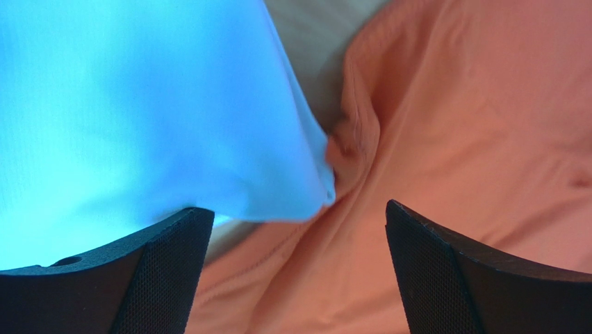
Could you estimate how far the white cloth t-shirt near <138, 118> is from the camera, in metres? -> Close to 0.131 metres.
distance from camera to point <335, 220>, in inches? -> It's 7.8 inches away.
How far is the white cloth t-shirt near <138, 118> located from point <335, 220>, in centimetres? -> 12.8 centimetres
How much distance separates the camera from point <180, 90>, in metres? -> 0.130 metres.
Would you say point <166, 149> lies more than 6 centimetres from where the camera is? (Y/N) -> Y
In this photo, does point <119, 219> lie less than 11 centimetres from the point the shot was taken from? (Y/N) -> N
